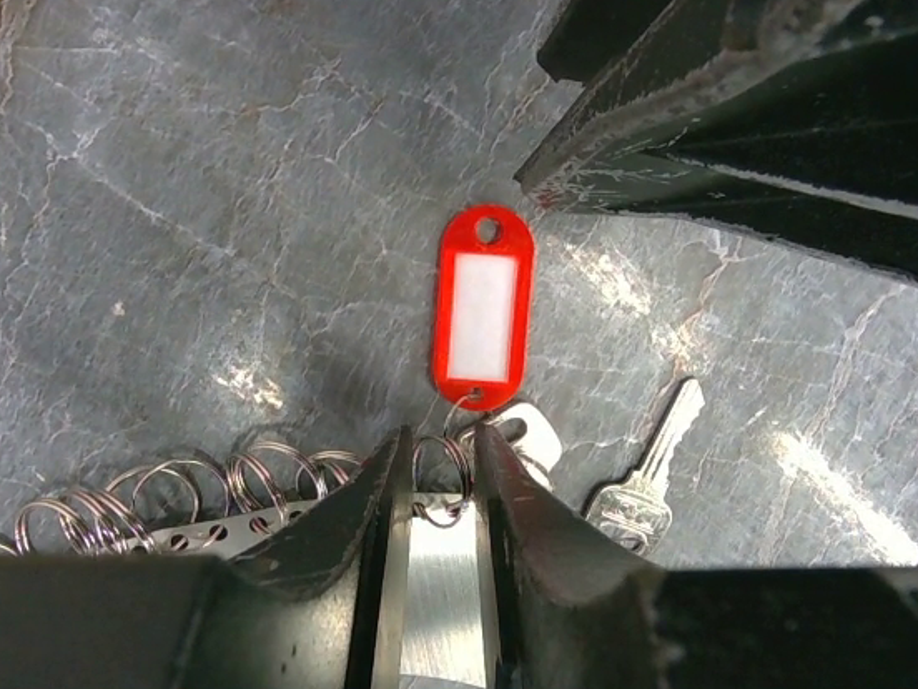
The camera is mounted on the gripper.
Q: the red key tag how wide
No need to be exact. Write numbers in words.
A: Two centimetres.
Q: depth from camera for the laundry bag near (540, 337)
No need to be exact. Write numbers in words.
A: Not in the image.
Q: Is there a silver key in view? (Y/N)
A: Y.
